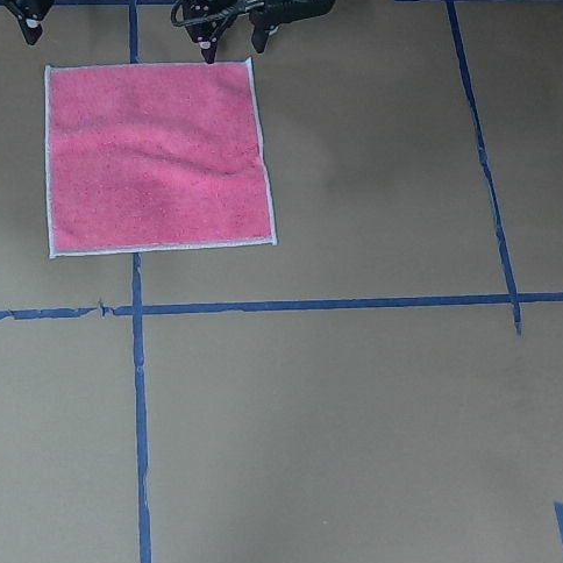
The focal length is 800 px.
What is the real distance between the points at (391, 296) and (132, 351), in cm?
28.0
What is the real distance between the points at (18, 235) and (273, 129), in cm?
31.3
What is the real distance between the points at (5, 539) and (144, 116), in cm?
46.5
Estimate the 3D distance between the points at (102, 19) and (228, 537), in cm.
60.3
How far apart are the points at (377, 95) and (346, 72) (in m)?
0.047
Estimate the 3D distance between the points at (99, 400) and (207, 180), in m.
0.264
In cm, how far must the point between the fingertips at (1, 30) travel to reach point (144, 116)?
19.1
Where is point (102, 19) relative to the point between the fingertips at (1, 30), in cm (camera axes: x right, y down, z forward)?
8.4, -5.2, 16.5
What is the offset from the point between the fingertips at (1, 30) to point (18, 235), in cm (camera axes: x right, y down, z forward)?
0.5, 20.8, 5.1
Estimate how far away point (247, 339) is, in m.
0.830
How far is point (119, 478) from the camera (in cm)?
76.6
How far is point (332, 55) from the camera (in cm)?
97.4
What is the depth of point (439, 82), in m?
0.968
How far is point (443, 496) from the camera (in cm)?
77.1
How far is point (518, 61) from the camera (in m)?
0.984
